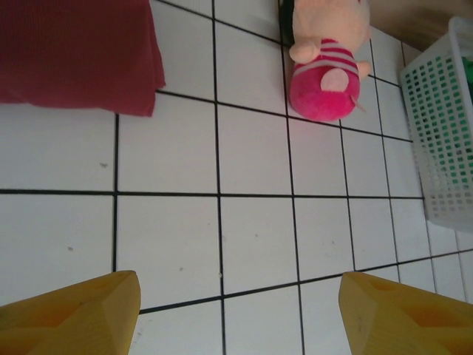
If the image centre were the origin and the x-axis pointed right, would the maroon cloth seen at (72, 53)'s x value be positive or negative?
=> negative
Would you be wrong to say the maroon cloth seen at (72, 53) is in neither the centre nor the left of the picture?
=> yes
